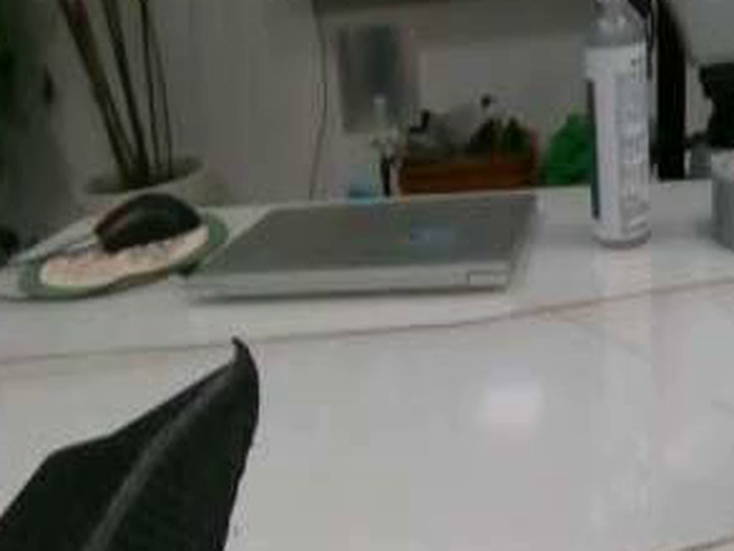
(1) Estimate the distance from the camera to the surface at (405, 368).
Options: 45in | 25in | 13in
Solution: 25in
(2) Estimate the distance from the camera to the surface at (710, 237).
Options: 29in | 20in
Solution: 29in
(3) Estimate the distance from the camera to the surface at (56, 358).
Options: 52in | 30in
Solution: 30in
